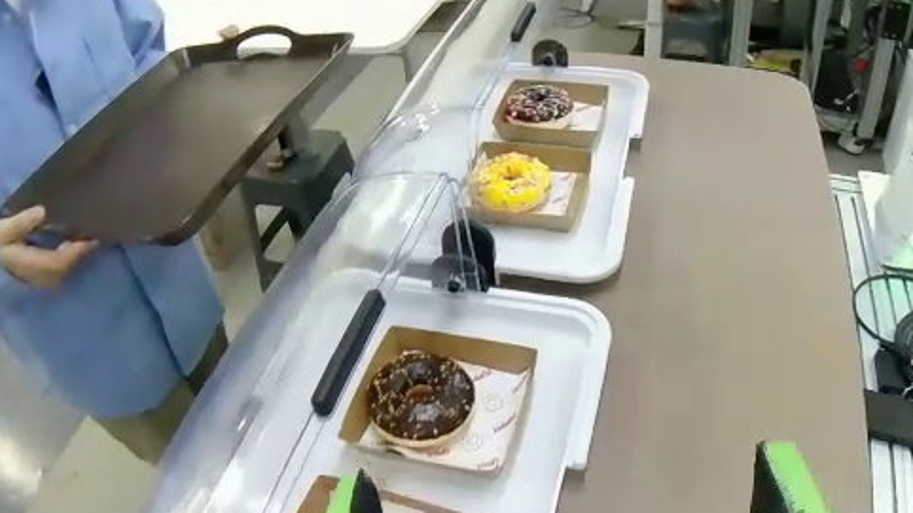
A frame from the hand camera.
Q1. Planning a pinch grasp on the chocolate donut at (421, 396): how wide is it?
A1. 0.087 m

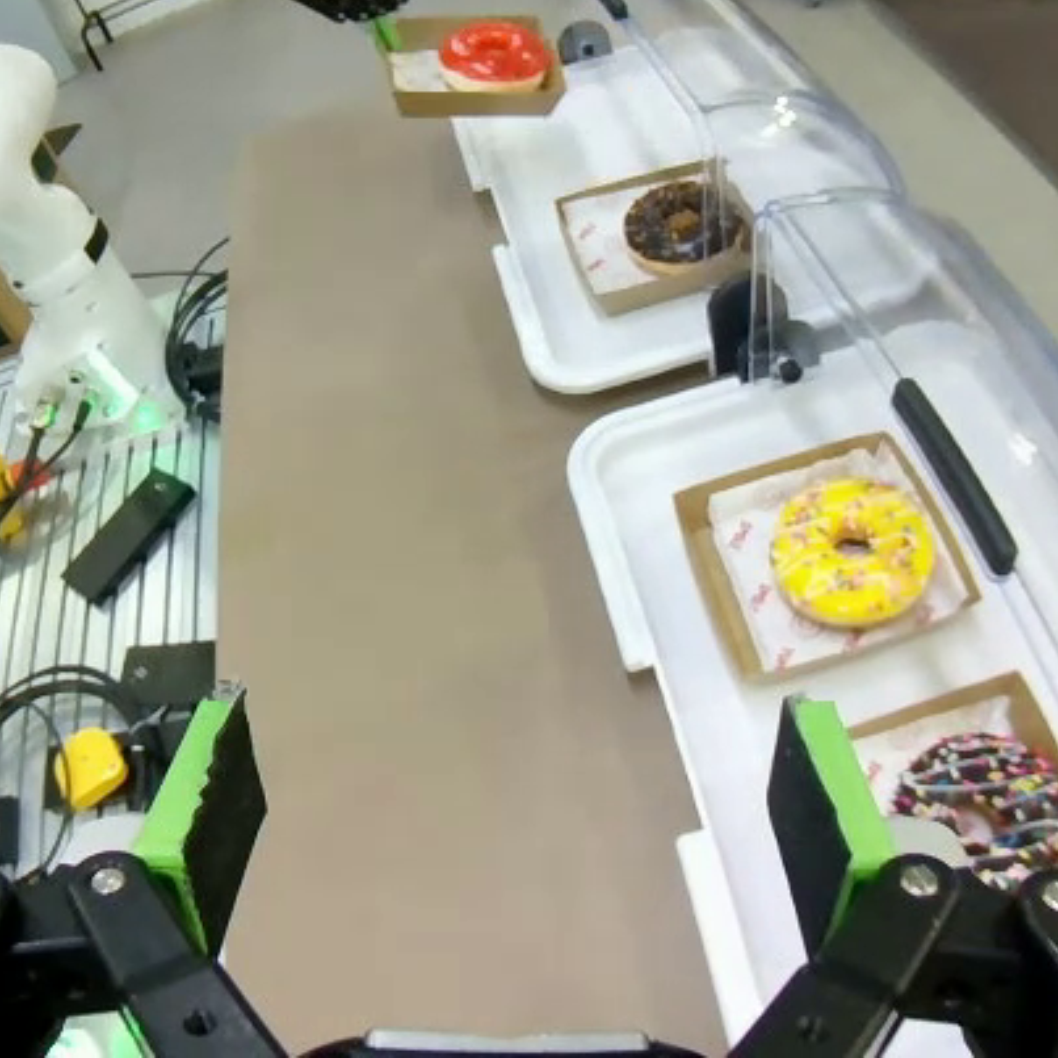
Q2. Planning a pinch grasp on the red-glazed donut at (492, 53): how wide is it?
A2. 0.091 m

